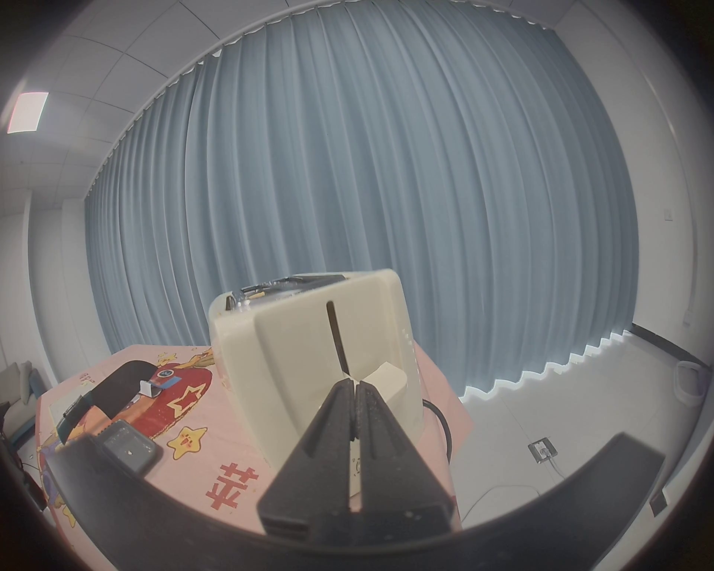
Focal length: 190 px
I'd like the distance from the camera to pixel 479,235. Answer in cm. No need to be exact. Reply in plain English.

Around 78cm.

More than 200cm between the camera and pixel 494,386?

no

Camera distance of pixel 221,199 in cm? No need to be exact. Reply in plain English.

Around 89cm.

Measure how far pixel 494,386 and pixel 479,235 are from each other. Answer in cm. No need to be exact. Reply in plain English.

My estimate is 92cm.

